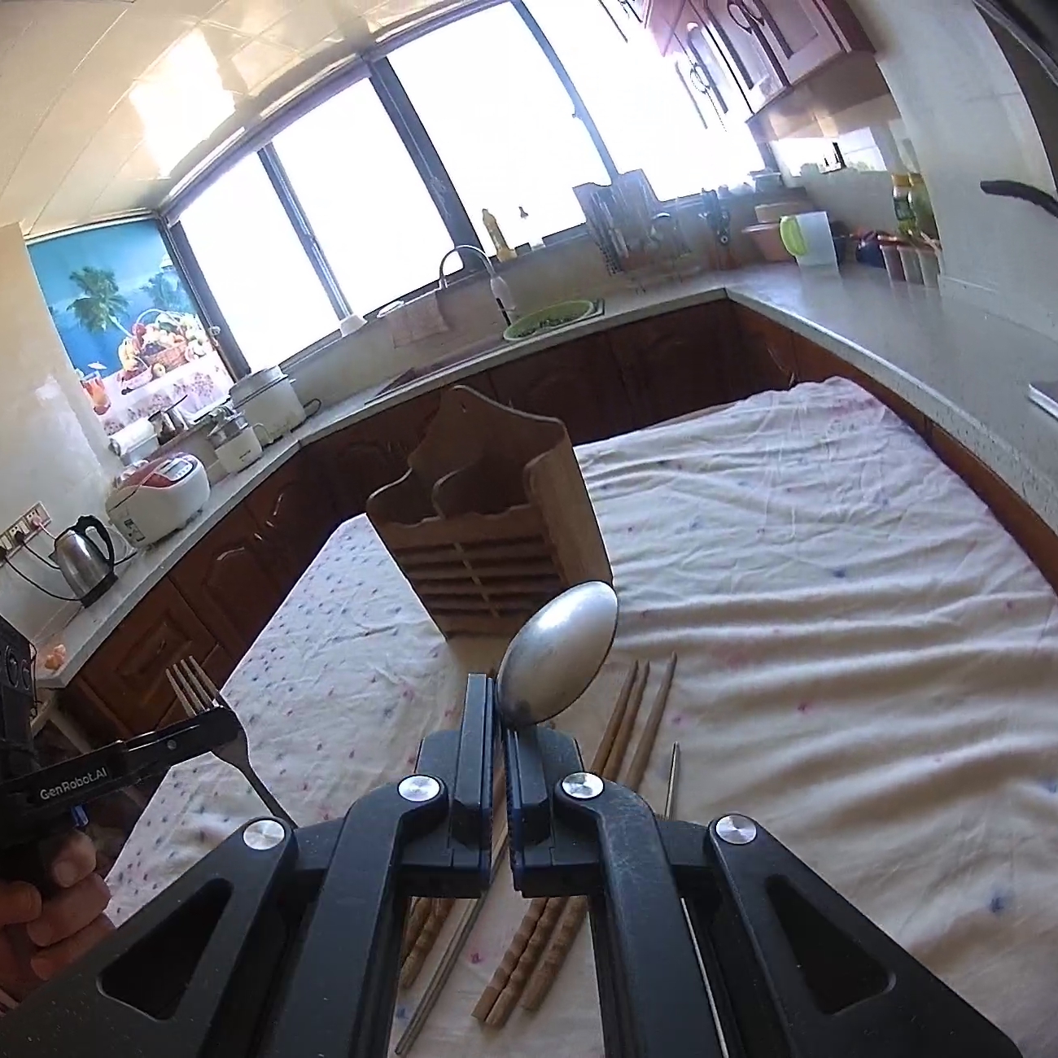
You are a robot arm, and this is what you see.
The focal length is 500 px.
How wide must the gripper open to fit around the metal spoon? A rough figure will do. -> 0.02 m
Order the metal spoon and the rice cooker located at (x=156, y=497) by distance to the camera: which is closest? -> The metal spoon
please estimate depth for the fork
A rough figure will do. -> 0.22 m
